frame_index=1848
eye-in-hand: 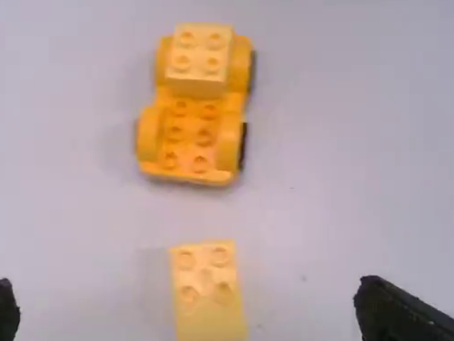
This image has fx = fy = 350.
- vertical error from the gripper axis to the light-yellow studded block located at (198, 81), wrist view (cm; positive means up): 3.3
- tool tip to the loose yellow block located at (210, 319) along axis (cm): 4.3
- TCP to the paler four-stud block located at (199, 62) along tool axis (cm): 12.2
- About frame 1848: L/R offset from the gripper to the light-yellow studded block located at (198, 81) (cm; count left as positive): -0.6
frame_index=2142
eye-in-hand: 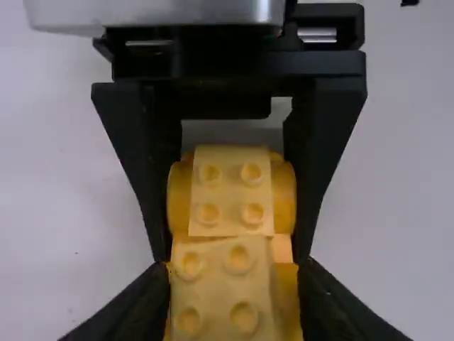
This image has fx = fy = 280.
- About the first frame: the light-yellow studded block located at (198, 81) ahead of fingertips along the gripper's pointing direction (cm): 11.6
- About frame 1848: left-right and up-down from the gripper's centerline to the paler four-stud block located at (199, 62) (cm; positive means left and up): -0.7, 4.1
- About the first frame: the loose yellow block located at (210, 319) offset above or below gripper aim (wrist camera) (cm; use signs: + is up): -5.9
